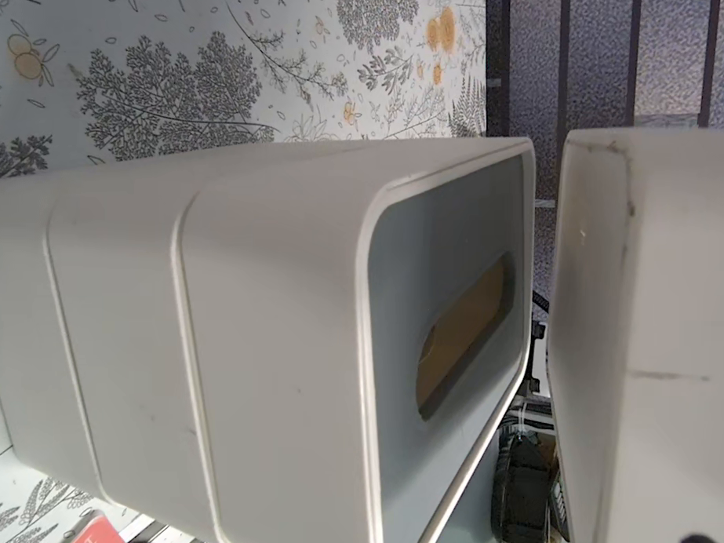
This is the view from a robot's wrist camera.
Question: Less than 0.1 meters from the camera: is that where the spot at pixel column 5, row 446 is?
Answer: Nope.

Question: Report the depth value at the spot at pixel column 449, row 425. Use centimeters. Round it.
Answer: I'd estimate 20 centimeters.

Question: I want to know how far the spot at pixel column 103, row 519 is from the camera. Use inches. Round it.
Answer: The depth is 11 inches.

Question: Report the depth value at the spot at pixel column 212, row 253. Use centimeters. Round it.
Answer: I'd estimate 15 centimeters.

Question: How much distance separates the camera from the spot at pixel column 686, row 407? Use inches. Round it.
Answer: Roughly 4 inches from the viewpoint.

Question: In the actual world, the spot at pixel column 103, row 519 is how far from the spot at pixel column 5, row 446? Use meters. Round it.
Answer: Straight line: 0.06 meters.

